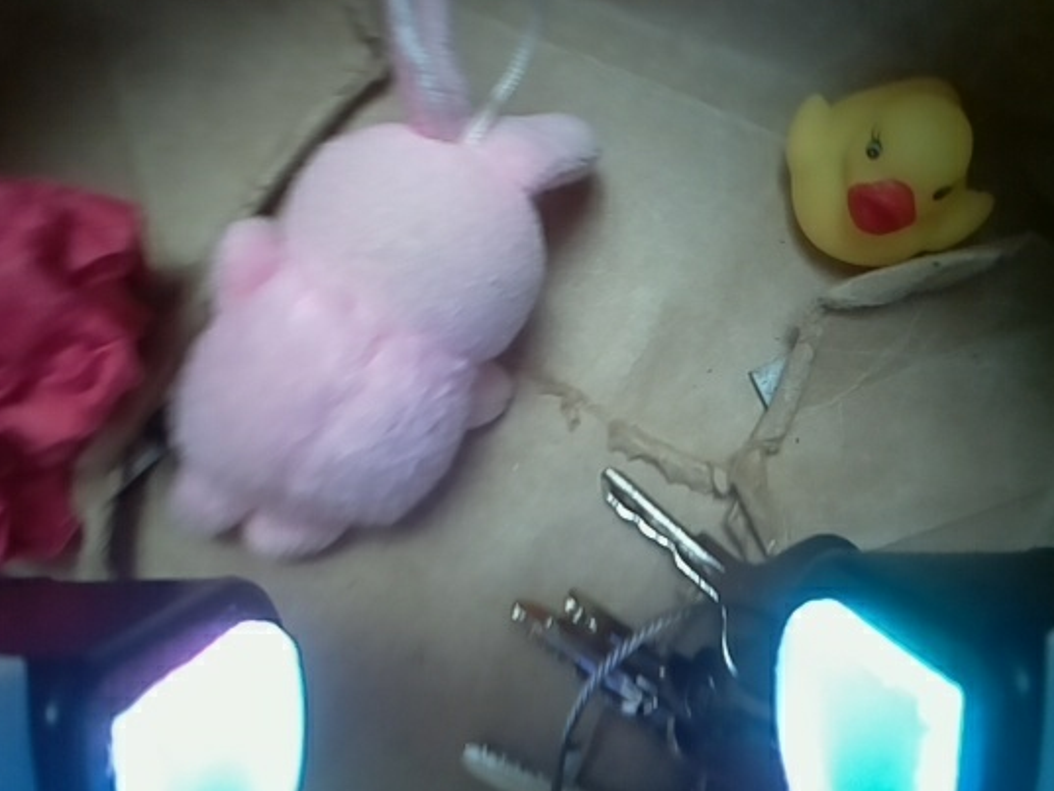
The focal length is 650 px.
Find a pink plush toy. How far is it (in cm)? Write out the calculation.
Pixel: (340, 373)
Opposite edges: (284, 201), (538, 291)
Size in pixels = sqrt((538 - 284)^2 + (291 - 201)^2) = 269 px
Actual size: about 3.8 cm
Distance = focal length * actual size / size in pixels = 650 * 3.8 / 269 = 9.2 cm
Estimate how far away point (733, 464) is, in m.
0.116
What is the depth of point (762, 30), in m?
0.116
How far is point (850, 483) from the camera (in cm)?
11.5
